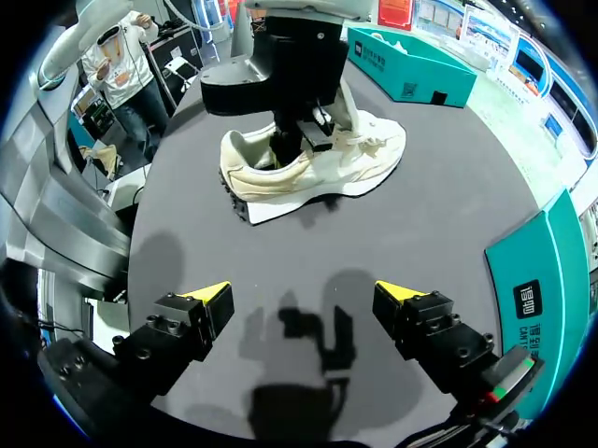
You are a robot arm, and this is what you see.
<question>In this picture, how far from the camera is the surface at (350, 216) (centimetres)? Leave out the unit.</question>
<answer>27.1</answer>
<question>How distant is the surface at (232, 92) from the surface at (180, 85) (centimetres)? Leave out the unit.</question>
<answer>207.6</answer>
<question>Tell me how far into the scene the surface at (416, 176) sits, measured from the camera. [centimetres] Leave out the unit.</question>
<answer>29.5</answer>
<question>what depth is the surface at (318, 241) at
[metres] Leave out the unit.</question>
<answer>0.257</answer>
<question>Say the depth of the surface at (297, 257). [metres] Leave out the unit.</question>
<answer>0.249</answer>
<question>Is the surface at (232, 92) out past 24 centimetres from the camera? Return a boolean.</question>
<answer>false</answer>
